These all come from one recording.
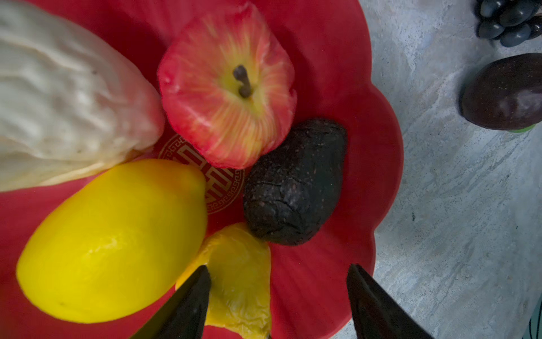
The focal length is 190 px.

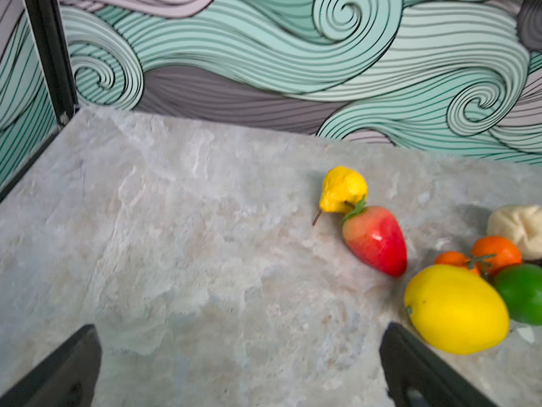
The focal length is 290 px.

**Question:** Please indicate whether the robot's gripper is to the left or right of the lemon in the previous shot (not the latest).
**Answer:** Right

